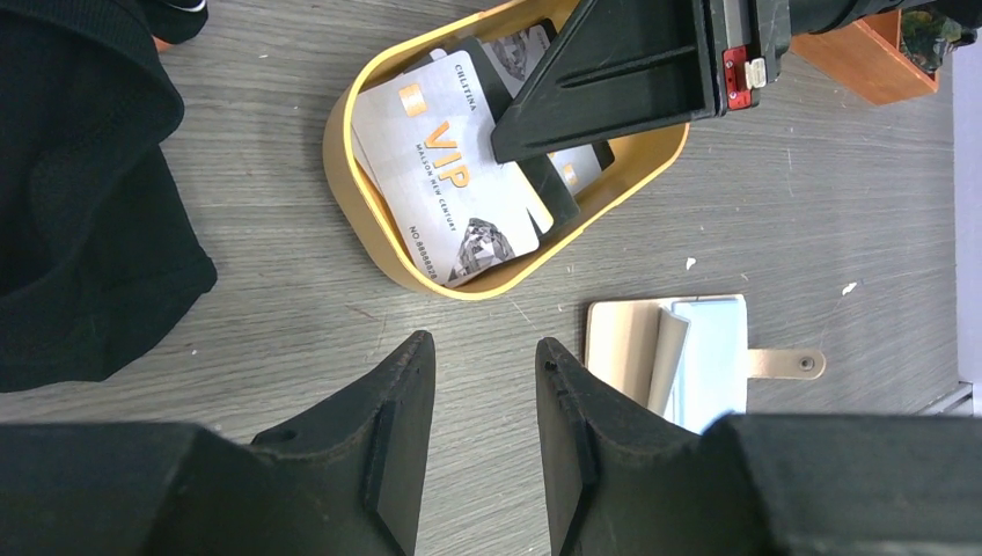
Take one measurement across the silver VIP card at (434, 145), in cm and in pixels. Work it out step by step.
Real span: about 8.2 cm
Endpoints: (399, 74), (494, 266)
Span in pixels = sqrt((494 - 399)^2 + (266 - 74)^2) = 214 px
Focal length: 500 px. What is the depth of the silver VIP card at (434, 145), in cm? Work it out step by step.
Distance from the camera = focal length * real span / span in pixels = 500 * 8.2 / 214 = 19.2 cm
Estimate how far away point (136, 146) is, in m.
0.135
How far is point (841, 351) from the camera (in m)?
0.451
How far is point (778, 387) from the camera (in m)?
0.396
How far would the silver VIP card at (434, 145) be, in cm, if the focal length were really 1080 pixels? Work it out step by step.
Distance from the camera = focal length * real span / span in pixels = 1080 * 8.2 / 214 = 41.4 cm
